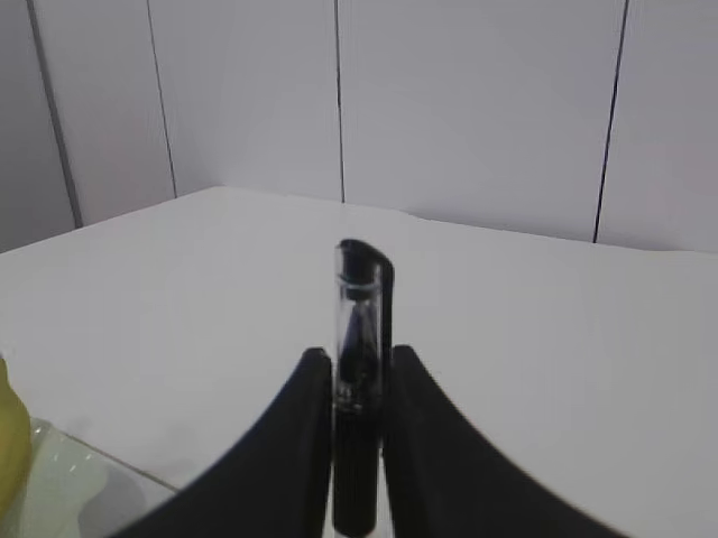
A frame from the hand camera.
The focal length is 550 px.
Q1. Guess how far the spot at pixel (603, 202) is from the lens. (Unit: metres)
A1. That's 0.721 metres.

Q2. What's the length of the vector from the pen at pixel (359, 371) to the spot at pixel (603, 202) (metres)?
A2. 0.694 metres

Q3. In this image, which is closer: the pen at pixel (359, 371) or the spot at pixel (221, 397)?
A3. The nearer one is the pen at pixel (359, 371).

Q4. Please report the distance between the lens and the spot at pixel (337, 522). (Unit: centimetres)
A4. That's 11.5 centimetres.

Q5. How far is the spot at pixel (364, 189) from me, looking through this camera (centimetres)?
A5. Roughly 89.8 centimetres from the viewpoint.

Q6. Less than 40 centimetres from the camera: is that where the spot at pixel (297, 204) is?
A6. no

